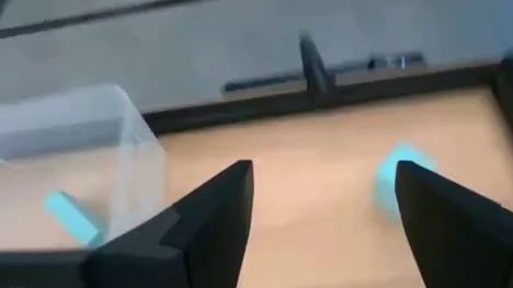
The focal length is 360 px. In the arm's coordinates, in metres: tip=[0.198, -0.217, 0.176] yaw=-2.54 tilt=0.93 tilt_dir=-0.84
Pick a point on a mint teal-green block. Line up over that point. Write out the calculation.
Mint teal-green block: at (77, 220)
Where the gripper would land: (355, 267)
Gap right in the picture ≈ -0.236 m
Gap up in the picture ≈ 0.040 m
Picture right, in the arm's axes = (cos(yaw), sin(yaw)) = (cos(-2.54), sin(-2.54)) = (-0.824, -0.566)
Picture up, in the arm's axes = (-sin(yaw), cos(yaw)) = (0.566, -0.824)
Move = gap right × picture right + gap up × picture up = -0.236 × (-0.824, -0.566) + 0.040 × (0.566, -0.824) = (0.217, 0.101) m
Goal = tip + move = (0.198, -0.217) + (0.217, 0.101) = (0.415, -0.116) m
Distance to move = √(0.217² + 0.101²) = 0.239 m
Lined up before the move (within 0.02 m)? 0.239 ≥ 0.02, so no
